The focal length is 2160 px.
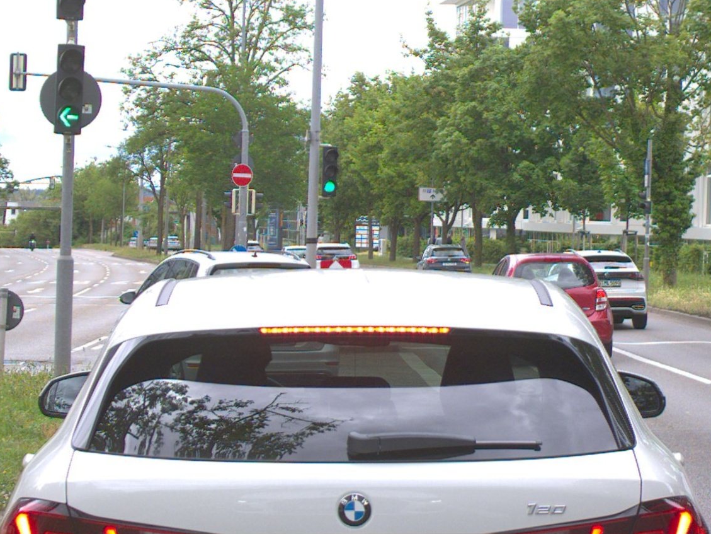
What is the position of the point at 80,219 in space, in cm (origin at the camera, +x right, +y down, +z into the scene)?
(-264, -45, 2081)

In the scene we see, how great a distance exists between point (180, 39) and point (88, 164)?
56.5 metres

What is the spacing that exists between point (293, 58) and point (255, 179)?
21.2 m

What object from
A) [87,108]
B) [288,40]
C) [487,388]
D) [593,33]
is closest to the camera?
[487,388]

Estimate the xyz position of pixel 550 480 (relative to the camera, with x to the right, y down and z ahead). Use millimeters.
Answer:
(420, 456, 4638)

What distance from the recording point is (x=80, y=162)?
68.2 ft

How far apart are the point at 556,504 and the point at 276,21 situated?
71509 mm

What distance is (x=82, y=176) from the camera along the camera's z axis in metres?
20.7

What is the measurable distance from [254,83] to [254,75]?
3.00 ft

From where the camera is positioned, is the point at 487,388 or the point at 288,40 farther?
the point at 288,40

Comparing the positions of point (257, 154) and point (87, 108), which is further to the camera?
point (257, 154)

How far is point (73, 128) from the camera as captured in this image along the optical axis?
2070 cm

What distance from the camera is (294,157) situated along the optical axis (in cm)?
6359

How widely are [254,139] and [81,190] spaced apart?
36.0 m

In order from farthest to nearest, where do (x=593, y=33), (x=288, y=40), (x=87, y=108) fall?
1. (x=288, y=40)
2. (x=593, y=33)
3. (x=87, y=108)

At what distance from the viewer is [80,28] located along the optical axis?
68.4 feet

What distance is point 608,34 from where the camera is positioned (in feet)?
213

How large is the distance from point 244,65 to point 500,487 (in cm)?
6043

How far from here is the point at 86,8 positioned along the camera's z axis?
67.6 feet

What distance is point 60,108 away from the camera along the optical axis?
2094 cm

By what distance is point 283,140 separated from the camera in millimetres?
62906

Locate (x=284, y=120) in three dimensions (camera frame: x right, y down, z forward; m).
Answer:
(-2.10, -4.32, 64.15)
